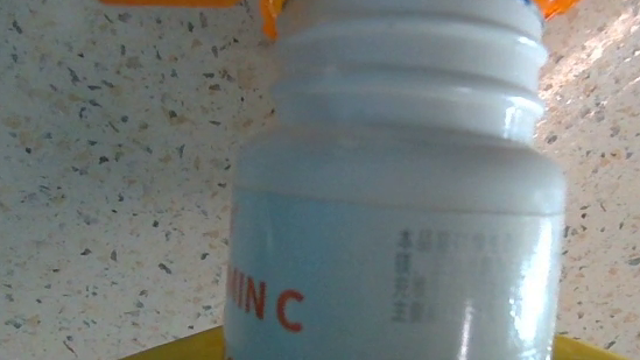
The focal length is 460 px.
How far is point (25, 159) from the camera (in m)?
0.114
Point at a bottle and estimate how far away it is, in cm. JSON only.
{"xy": [398, 210], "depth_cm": 4.6}
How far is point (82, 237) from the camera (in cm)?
12.5
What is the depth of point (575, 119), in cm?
11.2
